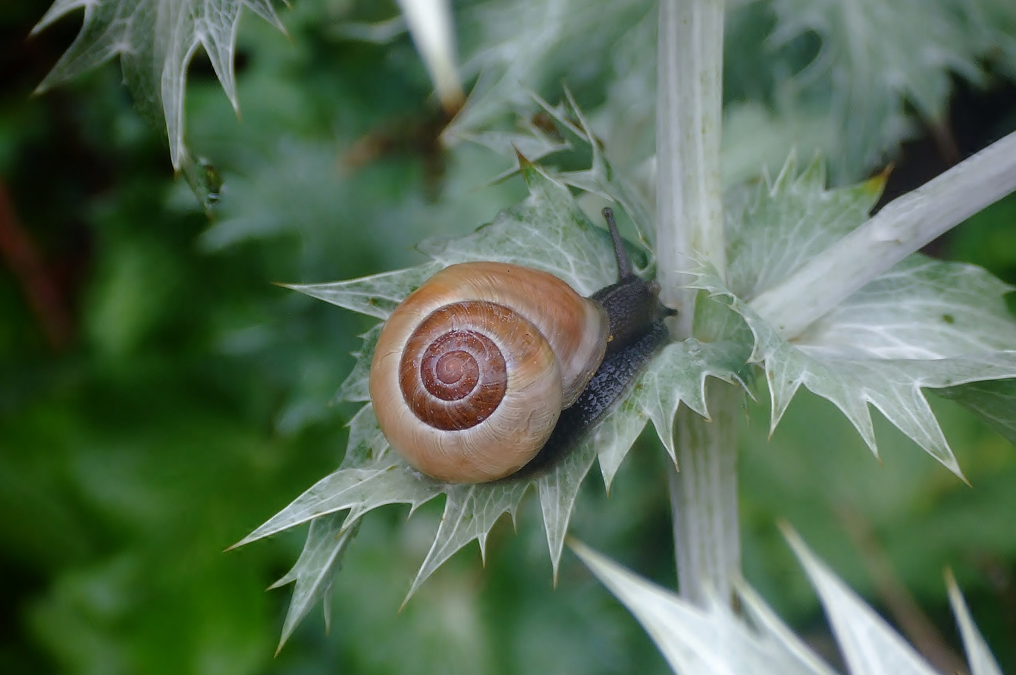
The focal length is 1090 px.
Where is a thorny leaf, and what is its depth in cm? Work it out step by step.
Location: (555, 485)
Edge pixels: (242, 542), (636, 253)
Apparent size = sqrt((636 - 242)^2 + (542 - 253)^2) = 489 px
Real size ≈ 4.1 cm
Depth = focal length * real size / apparent size = 1090 * 4.1 / 489 = 9.1 cm
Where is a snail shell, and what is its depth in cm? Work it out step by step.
Location: (483, 368)
Edge pixels: (388, 441), (575, 293)
Apparent size = sqrt((575 - 388)^2 + (441 - 293)^2) = 238 px
Real size ≈ 2.0 cm
Depth = focal length * real size / apparent size = 1090 * 2.0 / 238 = 9.2 cm
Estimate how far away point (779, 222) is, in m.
0.100
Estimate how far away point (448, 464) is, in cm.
8.8
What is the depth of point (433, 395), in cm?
9.1
